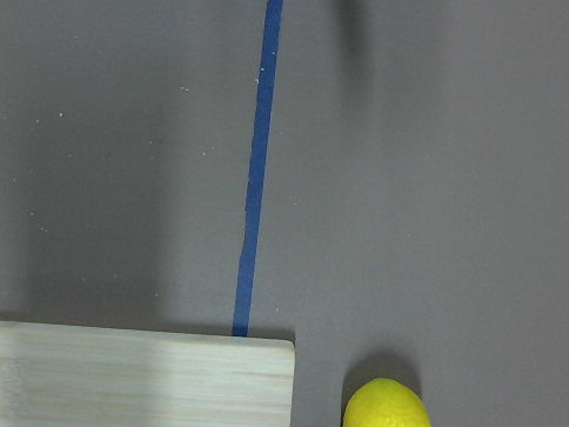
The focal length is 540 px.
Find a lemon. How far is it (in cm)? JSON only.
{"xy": [386, 420], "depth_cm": 31.1}
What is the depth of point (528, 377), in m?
0.353
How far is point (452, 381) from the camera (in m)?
0.352
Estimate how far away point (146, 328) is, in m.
0.344
